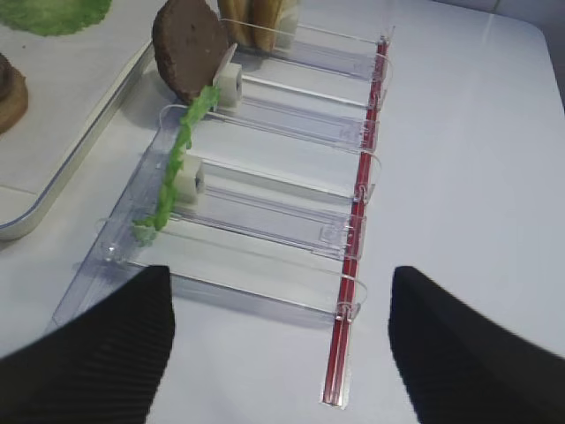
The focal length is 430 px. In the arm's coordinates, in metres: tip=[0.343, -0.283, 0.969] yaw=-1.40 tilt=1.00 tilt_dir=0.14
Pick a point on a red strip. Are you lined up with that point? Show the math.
Red strip: pixel (342, 327)
Going straight down, the gripper lands at: (265, 406)
Gap right in the picture: about 0.050 m
Gap up in the picture: about 0.050 m
Picture right, in the arm's axes = (cos(yaw), sin(yaw)) = (cos(-1.40), sin(-1.40)) = (0.170, -0.985)
Picture up, in the arm's axes = (-sin(yaw), cos(yaw)) = (0.985, 0.170)
Move = gap right * picture right + gap up * picture up = 0.050 * (0.170, -0.985) + 0.050 * (0.985, 0.170) = (0.058, -0.041) m
New position = tip + move = (0.343, -0.283) + (0.058, -0.041) = (0.401, -0.324) m
Length of the move = sqrt(0.058^2 + (-0.041)^2) = 0.071 m
Lined up (within 0.02 m)? 0.071 >= 0.02, so no
